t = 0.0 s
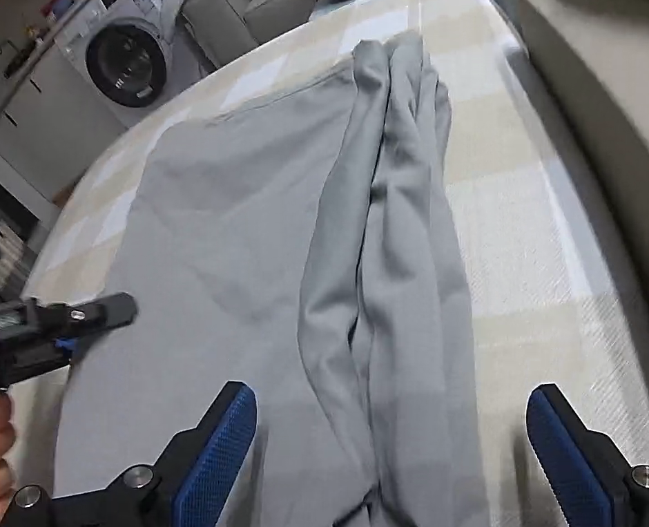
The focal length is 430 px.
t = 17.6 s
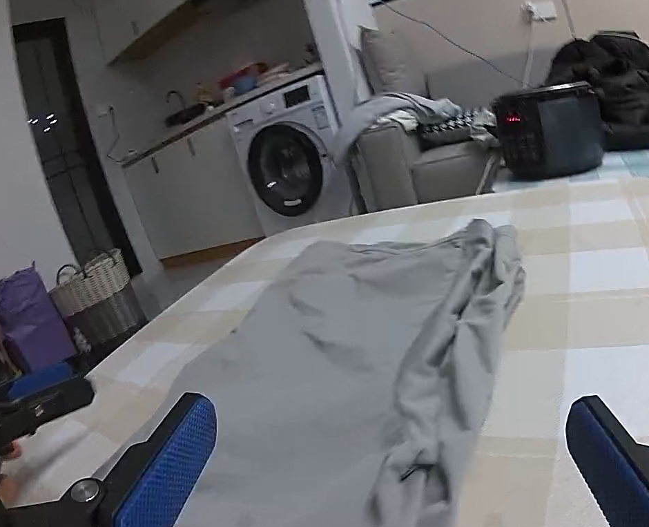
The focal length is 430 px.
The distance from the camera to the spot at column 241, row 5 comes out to 268.1 centimetres.
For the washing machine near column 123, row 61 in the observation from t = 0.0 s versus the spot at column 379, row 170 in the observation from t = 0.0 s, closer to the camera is the spot at column 379, row 170 in the observation from t = 0.0 s.
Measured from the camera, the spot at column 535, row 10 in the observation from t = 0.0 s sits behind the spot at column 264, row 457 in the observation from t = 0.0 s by 3.7 centimetres.
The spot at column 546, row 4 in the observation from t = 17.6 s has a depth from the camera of 197.2 centimetres.
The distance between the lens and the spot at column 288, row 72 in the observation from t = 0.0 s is 43.7 centimetres.
